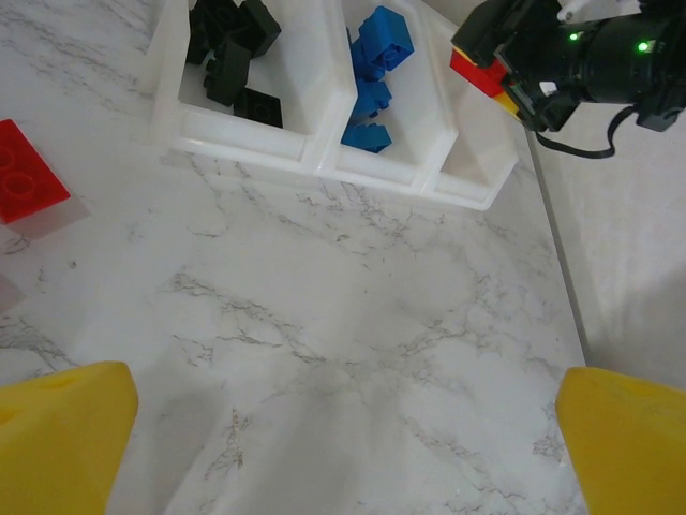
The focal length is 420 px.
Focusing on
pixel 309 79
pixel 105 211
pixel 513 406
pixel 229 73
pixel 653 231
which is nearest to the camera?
pixel 105 211

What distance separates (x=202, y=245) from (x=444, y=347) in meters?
0.247

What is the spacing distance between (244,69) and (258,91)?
0.130ft

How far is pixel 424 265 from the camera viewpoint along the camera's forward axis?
0.423 meters

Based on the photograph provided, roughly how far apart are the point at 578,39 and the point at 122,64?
32.2 centimetres

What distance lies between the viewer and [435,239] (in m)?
0.446

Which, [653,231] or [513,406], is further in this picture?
[653,231]

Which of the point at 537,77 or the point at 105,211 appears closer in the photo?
the point at 105,211

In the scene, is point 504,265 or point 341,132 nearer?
point 341,132

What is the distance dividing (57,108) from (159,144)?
0.062 meters

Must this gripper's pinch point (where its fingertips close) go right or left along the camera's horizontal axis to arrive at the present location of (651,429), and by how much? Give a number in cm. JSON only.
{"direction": "right", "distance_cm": 5.2}

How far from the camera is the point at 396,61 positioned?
1.287 ft

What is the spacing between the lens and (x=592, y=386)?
0.087 meters

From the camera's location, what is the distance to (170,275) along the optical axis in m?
0.264

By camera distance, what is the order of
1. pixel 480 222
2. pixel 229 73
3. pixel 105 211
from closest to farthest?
1. pixel 105 211
2. pixel 229 73
3. pixel 480 222

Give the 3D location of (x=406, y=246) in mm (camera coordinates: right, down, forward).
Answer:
(64, -9, 414)

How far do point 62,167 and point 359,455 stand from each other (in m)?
0.274

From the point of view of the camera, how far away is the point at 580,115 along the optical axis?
0.670 metres

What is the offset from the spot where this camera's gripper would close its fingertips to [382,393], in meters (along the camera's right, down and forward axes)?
(0.032, 0.082, 0.245)

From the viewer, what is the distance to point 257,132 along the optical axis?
0.283m

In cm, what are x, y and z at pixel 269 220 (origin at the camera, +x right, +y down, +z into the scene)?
(-5.5, -2.7, 32.2)

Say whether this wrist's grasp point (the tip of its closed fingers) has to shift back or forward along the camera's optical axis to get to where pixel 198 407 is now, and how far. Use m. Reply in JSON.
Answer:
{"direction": "forward", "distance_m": 0.155}

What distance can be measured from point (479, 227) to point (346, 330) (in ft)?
0.842

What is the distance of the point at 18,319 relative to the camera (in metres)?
0.210

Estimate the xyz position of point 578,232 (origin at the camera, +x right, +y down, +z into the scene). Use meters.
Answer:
(0.373, -0.037, 0.657)

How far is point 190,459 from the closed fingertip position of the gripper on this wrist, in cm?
19.0

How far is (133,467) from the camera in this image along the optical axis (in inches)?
8.70
